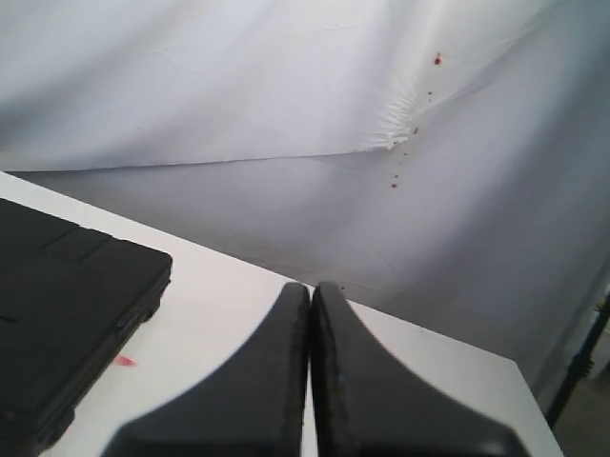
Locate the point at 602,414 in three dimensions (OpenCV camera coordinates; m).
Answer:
(1.445, 0.991, 2.285)

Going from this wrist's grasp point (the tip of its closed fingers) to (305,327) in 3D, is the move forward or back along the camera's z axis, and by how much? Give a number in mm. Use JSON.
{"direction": "back", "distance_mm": 26}

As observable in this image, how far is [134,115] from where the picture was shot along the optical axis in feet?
3.30

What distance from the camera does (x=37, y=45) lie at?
38.98 inches

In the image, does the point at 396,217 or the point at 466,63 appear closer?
the point at 466,63

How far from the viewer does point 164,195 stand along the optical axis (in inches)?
41.62

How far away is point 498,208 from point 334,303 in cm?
97.0

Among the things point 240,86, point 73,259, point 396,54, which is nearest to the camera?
point 73,259

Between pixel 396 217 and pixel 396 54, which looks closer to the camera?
pixel 396 54

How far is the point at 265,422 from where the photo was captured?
57 millimetres

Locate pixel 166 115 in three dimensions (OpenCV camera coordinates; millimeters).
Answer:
(-291, -199, 997)

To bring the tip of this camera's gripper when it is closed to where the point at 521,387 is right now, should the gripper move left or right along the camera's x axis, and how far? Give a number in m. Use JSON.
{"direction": "right", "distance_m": 0.306}

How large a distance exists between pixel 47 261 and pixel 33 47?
0.74m

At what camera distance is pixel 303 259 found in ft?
3.49

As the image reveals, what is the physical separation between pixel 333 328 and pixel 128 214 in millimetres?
1074

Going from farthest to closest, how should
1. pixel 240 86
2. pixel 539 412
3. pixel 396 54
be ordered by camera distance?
pixel 240 86
pixel 396 54
pixel 539 412

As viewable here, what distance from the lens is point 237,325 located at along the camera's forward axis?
1.880ft

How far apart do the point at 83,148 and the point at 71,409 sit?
0.80 metres

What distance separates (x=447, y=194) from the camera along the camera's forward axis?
3.260 feet

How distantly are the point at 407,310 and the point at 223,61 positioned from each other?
2.213 feet

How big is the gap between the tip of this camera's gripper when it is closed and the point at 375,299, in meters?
0.98

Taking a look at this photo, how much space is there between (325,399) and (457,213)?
3.206 feet

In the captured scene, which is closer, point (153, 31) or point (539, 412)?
point (539, 412)

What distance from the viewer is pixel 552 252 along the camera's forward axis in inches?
39.11

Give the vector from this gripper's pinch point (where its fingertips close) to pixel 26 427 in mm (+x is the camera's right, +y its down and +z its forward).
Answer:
(-173, 101, 173)

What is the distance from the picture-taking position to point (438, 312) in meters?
1.07

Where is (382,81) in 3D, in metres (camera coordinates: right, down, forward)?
(0.152, -0.249, 0.911)
